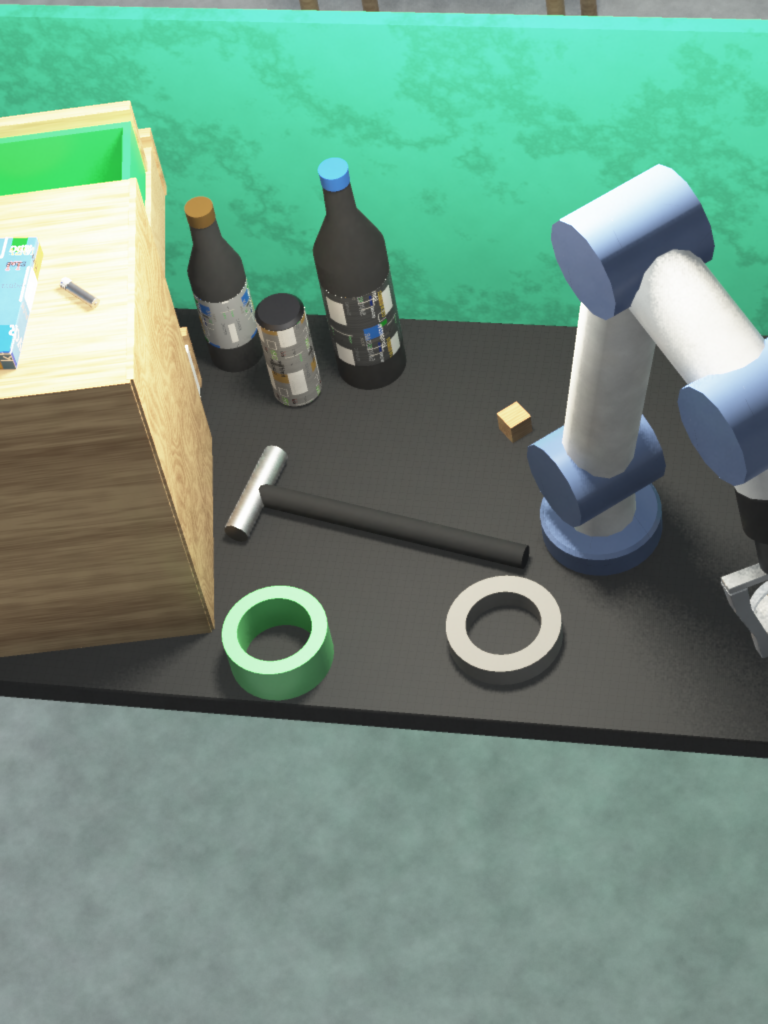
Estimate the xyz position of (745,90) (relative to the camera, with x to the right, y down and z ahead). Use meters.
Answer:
(0.393, -0.459, 2.652)

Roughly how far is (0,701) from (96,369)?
1.413m

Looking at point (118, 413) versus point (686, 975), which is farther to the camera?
point (686, 975)

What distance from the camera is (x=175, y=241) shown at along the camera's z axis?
3.015 m

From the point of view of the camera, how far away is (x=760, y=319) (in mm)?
2946

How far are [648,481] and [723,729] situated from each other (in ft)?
0.839

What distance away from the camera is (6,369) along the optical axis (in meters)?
2.198

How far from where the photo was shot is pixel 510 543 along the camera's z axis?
247.5 centimetres

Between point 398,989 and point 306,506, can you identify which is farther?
point 398,989

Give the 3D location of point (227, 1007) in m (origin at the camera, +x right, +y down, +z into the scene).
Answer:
(-0.204, 0.645, 3.171)

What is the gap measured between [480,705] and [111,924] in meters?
1.053

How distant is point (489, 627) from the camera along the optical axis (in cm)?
244.6

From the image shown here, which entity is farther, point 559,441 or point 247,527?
point 247,527

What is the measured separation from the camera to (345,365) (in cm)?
263.6

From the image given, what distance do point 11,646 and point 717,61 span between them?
0.976 m

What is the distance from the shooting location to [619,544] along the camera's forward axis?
244.4cm

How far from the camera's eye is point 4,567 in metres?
2.380

